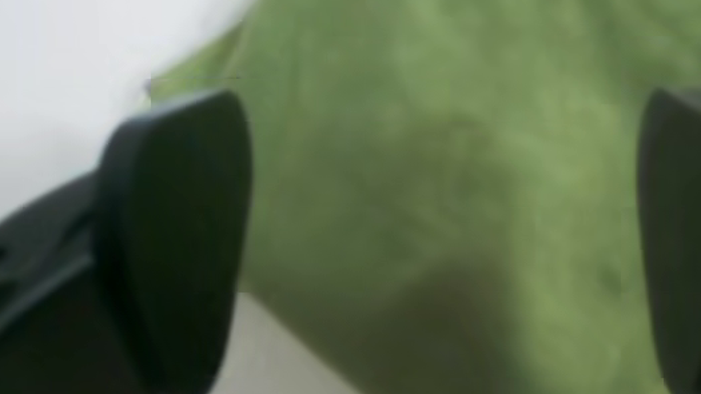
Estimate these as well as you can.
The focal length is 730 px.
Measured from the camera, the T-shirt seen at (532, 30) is 187 millimeters away.
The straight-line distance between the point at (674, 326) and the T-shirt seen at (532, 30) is 117 millimeters.
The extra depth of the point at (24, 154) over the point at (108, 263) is 135 millimeters.
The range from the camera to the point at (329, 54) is 191 millimeters.
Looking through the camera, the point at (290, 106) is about 194 millimeters away.
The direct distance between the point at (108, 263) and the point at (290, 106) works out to 116 millimeters.
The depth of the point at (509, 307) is 191 millimeters.
